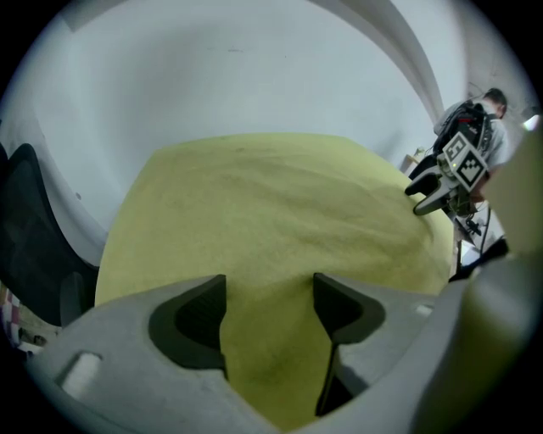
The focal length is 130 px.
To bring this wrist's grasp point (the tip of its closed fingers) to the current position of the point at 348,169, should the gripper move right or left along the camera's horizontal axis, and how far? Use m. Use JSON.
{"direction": "right", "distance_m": 0.176}

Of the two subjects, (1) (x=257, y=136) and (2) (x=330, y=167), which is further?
(1) (x=257, y=136)

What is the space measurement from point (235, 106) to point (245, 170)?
339 millimetres

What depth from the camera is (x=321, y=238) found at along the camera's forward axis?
0.137 m

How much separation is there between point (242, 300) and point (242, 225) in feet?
0.250

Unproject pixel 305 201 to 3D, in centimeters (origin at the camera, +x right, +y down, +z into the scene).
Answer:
(4.8, -2.0, 17.5)

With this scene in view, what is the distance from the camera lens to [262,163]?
0.236m

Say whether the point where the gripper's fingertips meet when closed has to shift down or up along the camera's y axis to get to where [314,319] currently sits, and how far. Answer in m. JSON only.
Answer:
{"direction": "down", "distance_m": 0.032}

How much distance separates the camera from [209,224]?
0.444 ft

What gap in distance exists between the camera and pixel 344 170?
26.0 centimetres

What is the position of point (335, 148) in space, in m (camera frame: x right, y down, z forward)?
(0.208, -0.215, 0.360)

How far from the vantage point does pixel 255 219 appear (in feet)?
0.483

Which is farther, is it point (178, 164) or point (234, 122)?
point (234, 122)

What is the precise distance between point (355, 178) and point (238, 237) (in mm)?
263

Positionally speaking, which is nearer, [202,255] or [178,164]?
[202,255]

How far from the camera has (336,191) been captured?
0.201 m

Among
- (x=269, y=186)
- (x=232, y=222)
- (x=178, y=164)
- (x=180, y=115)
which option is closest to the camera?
(x=232, y=222)

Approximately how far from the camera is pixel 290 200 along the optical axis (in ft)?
0.570

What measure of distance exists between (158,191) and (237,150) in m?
0.185

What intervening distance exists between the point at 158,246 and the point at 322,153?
1.282 ft

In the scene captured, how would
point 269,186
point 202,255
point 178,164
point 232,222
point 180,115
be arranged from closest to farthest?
point 202,255, point 232,222, point 269,186, point 178,164, point 180,115

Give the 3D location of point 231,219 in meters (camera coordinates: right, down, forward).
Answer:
(-0.046, 0.005, 0.143)

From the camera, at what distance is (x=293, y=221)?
15.0 cm

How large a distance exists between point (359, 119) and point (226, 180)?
0.839 metres

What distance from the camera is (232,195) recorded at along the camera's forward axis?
17.0cm

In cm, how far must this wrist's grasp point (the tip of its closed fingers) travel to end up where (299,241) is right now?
4.2

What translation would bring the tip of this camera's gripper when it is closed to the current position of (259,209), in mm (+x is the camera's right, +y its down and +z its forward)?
(-23, -60, 48)
